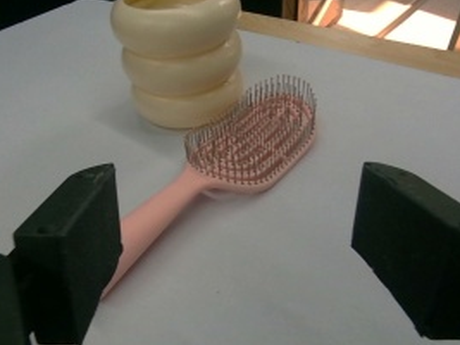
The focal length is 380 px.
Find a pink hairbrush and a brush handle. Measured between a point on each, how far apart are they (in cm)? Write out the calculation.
Pink hairbrush: pixel (245, 149), depth ≈ 28.5 cm
Brush handle: pixel (147, 221), depth ≈ 22.6 cm
Gap across the image ≈ 8.2 cm
Depth gap = 28.5 − 22.6 = 5.9 cm
Straight-line distance = √(gap across the image² + depth gap²) = √(8.2² + 5.9²) = 10.1 cm
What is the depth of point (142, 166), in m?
0.299
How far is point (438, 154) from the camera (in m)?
0.277
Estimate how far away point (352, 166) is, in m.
0.277
